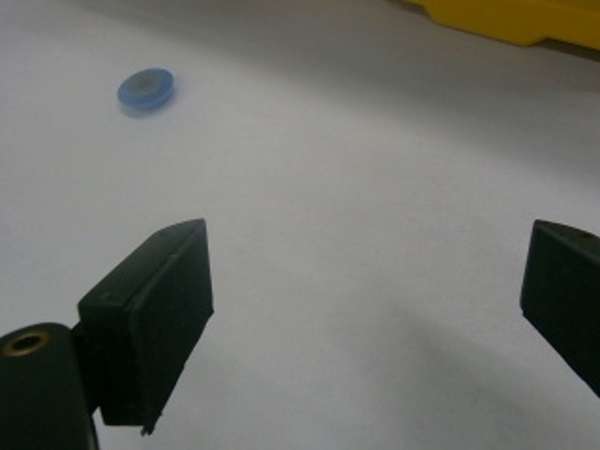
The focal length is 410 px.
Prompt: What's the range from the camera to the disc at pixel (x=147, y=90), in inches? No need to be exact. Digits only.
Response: 8

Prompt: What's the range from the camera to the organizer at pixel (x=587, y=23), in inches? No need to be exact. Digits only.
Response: 7

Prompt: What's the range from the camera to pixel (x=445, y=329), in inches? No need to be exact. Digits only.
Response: 5

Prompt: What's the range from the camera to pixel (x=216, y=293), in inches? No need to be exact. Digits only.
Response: 6

